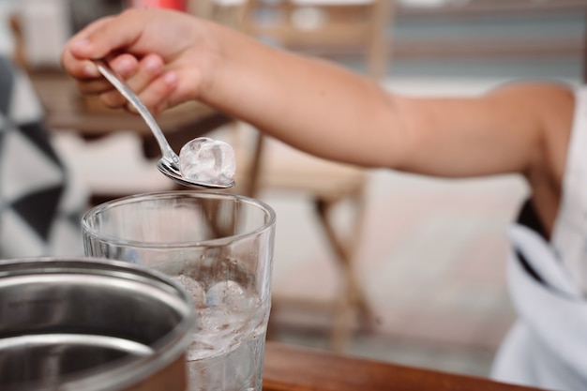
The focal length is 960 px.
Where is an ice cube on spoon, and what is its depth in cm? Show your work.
Location: (207, 161)
Edge pixels: (179, 154), (234, 168)
Size in pixels = √((234 - 179)² + (168 - 154)²) = 57 px
Actual size ≈ 2.5 cm
Depth = focal length × actual size / size in pixels = 960 × 2.5 / 57 = 42.1 cm
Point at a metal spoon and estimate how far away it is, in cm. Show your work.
Location: (164, 145)
Edge pixels: (98, 61), (198, 187)
Size in pixels = √((198 - 98)² + (187 - 61)²) = 161 px
Actual size ≈ 7.9 cm
Depth = focal length × actual size / size in pixels = 960 × 7.9 / 161 = 47.1 cm
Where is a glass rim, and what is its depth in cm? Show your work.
Location: (175, 194)
Edge pixels: (82, 222), (275, 215)
Size in pixels = √((275 - 82)² + (222 - 215)²) = 193 px
Actual size ≈ 7.9 cm
Depth = focal length × actual size / size in pixels = 960 × 7.9 / 193 = 39.3 cm
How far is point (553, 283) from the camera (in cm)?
62.6
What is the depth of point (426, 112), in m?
0.700
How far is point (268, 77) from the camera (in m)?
0.586
